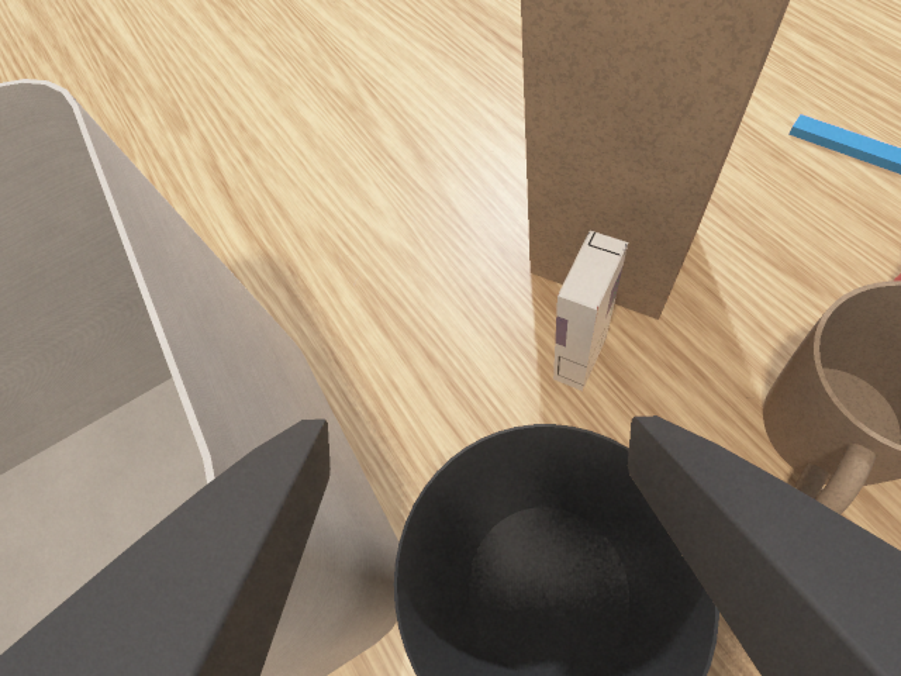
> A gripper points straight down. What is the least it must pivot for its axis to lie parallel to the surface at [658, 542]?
9 deg.
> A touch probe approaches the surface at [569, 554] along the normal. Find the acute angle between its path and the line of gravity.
0 deg.
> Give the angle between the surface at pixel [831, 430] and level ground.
87 deg.
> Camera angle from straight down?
27 deg.
